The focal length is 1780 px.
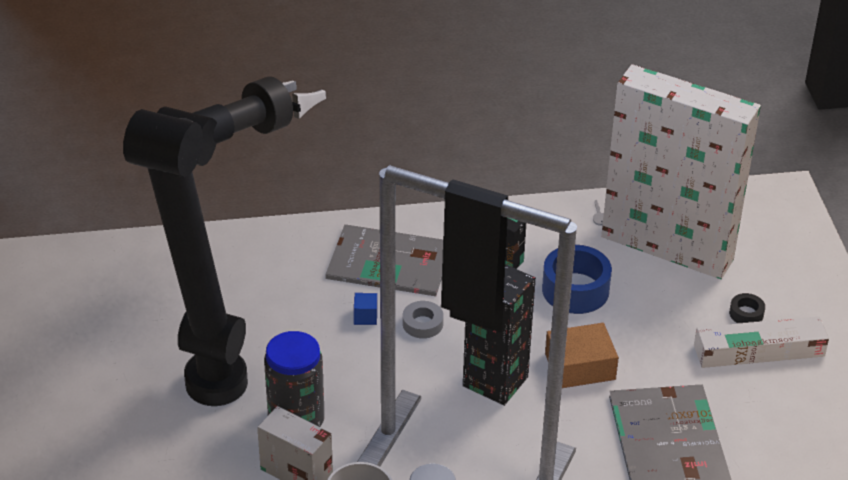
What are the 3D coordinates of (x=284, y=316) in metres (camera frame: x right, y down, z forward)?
(-0.208, 0.114, 2.655)

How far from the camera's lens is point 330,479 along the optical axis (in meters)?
2.322

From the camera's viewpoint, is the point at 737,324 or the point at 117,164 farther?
the point at 117,164

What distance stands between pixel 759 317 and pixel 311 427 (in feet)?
2.354

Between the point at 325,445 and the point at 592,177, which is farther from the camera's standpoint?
the point at 592,177

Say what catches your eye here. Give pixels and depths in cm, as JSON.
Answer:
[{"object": "book", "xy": [364, 260], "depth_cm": 273.5}]

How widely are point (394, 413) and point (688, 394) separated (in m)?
0.427

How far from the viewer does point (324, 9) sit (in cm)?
432.9

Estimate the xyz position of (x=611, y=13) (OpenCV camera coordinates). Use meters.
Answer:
(0.457, -0.552, 4.331)

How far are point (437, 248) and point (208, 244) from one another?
0.534 m

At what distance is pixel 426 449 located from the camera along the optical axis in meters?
2.463

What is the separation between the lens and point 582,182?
3.854m

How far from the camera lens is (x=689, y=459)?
244.1 centimetres

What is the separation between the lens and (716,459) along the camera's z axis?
2.441 m

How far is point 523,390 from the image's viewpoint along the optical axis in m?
2.549

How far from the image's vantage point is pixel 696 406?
2.514 metres

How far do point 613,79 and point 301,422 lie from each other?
6.409 feet
